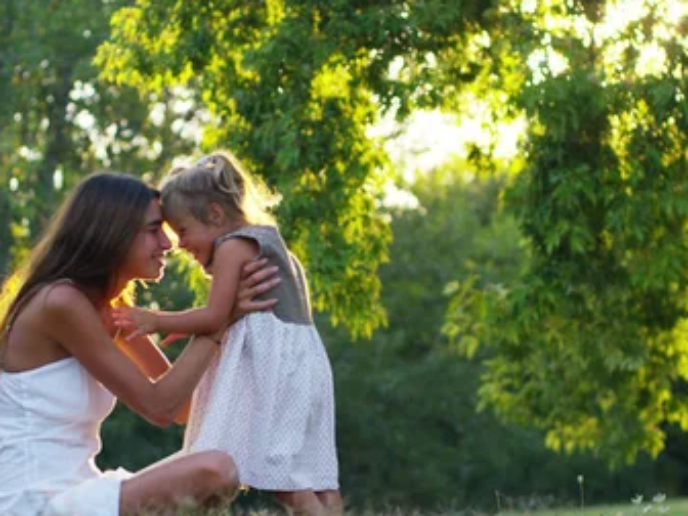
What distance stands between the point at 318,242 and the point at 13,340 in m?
8.36

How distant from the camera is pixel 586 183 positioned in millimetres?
14109

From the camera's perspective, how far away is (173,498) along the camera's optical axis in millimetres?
6115

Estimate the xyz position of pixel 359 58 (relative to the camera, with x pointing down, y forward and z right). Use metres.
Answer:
(-1.70, 14.91, 0.13)

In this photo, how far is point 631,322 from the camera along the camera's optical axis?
15.8m

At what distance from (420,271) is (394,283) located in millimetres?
745

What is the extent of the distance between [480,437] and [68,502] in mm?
32220

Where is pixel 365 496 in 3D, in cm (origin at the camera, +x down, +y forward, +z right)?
(484, 3551, 44)

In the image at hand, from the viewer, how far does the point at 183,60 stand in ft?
51.7

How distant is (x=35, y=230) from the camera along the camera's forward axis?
32.0 m

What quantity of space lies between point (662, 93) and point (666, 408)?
14.4 feet

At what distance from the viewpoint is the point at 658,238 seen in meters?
14.9

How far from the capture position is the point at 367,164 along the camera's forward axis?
616 inches

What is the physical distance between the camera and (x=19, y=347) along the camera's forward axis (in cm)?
634

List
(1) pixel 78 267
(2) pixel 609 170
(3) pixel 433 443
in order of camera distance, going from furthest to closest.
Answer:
1. (3) pixel 433 443
2. (2) pixel 609 170
3. (1) pixel 78 267

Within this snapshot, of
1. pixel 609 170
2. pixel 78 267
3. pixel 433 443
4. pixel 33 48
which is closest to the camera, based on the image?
pixel 78 267

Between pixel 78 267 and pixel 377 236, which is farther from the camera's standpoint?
pixel 377 236

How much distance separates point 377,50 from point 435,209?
26.2 meters

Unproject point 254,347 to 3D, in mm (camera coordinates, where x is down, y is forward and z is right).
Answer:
(355, 6990, -355)

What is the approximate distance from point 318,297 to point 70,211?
8722 mm

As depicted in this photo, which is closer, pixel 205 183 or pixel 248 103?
pixel 205 183

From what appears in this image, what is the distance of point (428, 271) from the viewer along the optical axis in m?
38.6

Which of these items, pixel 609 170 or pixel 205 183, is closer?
pixel 205 183
